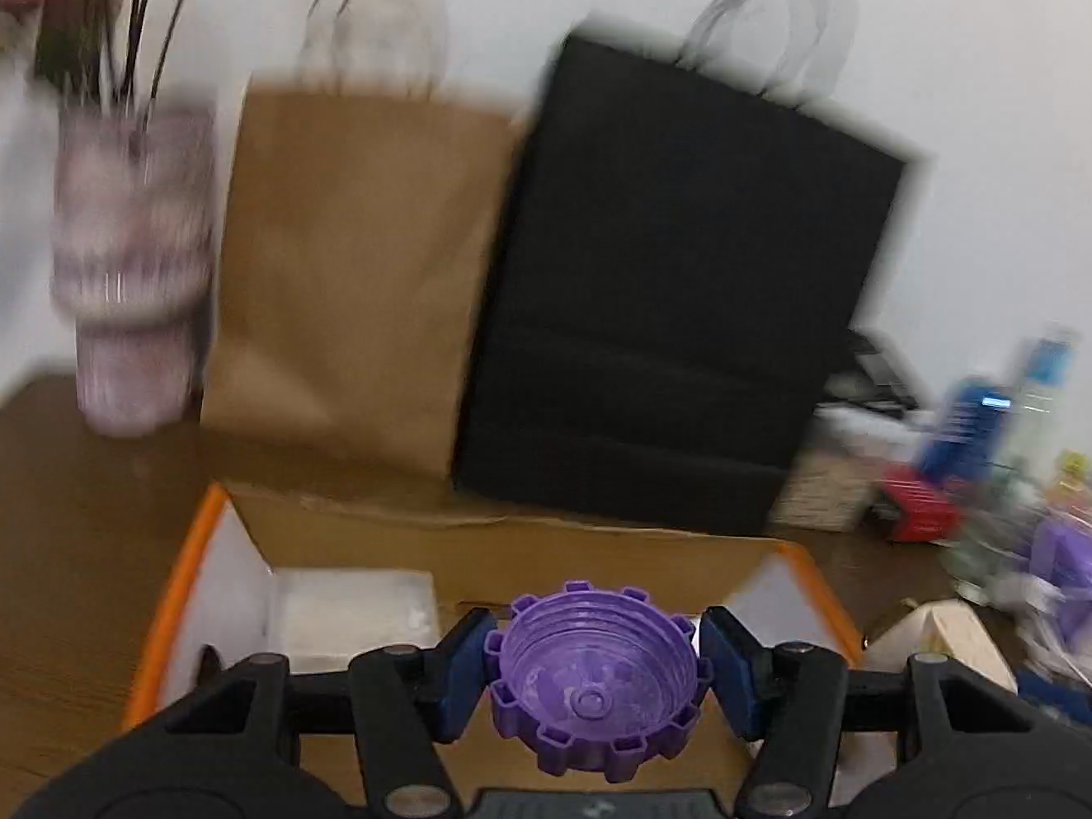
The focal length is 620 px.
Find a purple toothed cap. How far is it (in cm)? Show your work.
Position in the image: (601, 681)
Edges: (488, 668), (703, 694)
Apparent size = √((703 - 488)² + (694 - 668)²) = 217 px
Real size ≈ 4.7 cm
Distance = focal length · real size / apparent size = 620 · 4.7 / 217 = 13.4 cm
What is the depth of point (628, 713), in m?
0.13
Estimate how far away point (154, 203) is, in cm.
29.4
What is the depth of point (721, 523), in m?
0.50
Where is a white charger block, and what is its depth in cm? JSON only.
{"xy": [331, 614], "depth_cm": 26.7}
